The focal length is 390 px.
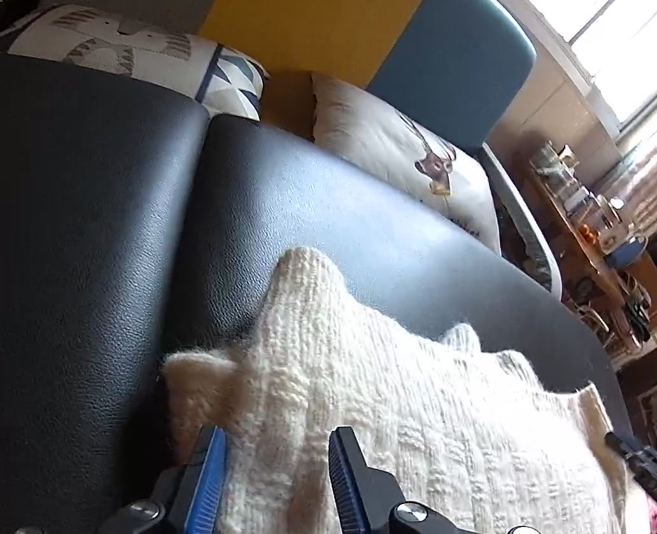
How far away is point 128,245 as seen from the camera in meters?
0.192

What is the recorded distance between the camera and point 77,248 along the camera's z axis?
173 mm

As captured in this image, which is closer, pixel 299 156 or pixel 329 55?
pixel 299 156

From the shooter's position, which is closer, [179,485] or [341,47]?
[179,485]

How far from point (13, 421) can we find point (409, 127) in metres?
0.829

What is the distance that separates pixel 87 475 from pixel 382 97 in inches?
36.21

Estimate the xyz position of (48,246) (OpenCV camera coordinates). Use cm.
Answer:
(-14.0, -1.6, 16.3)

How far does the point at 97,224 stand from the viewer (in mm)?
188

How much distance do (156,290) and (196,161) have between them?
12.6 centimetres

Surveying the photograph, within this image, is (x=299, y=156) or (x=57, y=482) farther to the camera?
(x=299, y=156)

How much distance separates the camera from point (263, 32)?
717mm

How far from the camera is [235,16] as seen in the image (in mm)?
681

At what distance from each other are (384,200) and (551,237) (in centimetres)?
126.0

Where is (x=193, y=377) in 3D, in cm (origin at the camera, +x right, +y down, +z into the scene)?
(-4.9, 4.0, 13.3)

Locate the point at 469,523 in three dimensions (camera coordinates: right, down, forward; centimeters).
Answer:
(7.4, 11.9, 15.2)

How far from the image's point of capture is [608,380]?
601mm

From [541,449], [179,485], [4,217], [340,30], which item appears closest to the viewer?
[179,485]

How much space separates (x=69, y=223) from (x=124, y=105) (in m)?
0.140

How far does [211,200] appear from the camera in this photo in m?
0.252

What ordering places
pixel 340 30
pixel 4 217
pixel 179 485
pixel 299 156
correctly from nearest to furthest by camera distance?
pixel 179 485, pixel 4 217, pixel 299 156, pixel 340 30

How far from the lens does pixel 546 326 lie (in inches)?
19.21

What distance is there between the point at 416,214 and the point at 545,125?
4.107ft

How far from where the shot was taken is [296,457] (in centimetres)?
11.8
